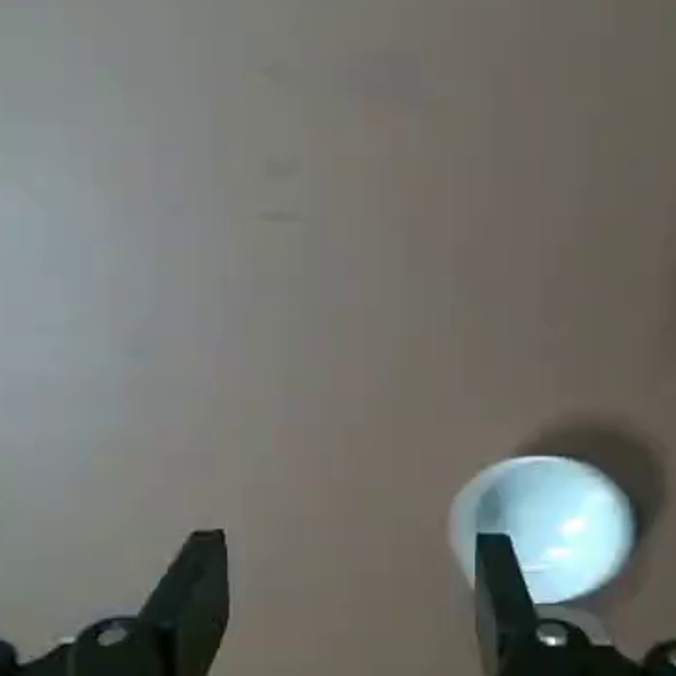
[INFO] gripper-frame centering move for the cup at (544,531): Right: 7.1 centimetres; down: 5.5 centimetres.
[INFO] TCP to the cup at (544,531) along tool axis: 14.0 centimetres.
